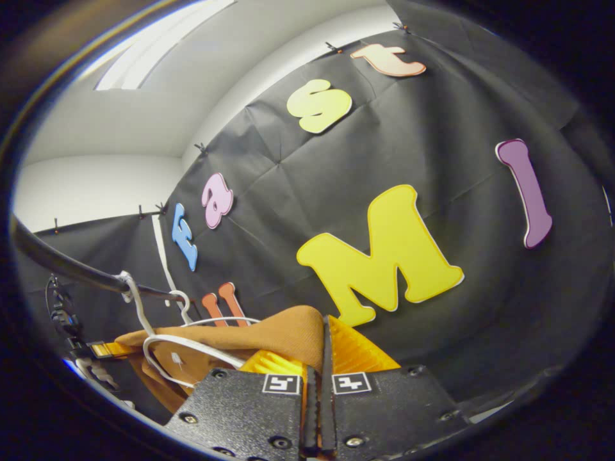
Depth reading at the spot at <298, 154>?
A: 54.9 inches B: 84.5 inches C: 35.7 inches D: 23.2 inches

D

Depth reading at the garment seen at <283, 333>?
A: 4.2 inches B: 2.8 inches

A

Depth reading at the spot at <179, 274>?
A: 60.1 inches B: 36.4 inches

B

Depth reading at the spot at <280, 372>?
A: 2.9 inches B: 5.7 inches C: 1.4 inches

A

